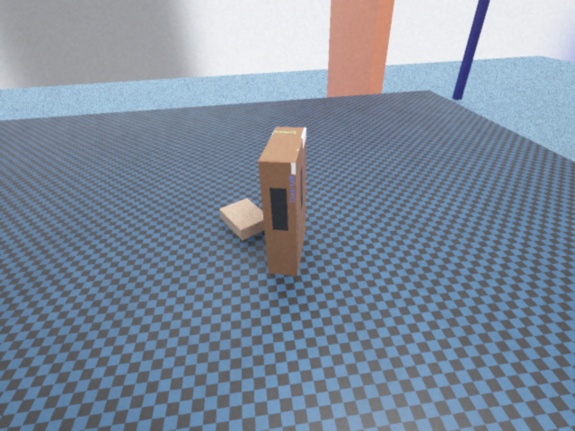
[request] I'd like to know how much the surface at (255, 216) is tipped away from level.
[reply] About 1 deg.
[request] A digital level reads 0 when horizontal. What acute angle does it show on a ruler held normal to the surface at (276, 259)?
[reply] About 0 deg.
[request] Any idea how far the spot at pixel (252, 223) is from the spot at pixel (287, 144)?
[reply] About 5in.
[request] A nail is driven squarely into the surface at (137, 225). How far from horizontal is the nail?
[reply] About 90 deg.
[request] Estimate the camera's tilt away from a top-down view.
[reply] About 54 deg.
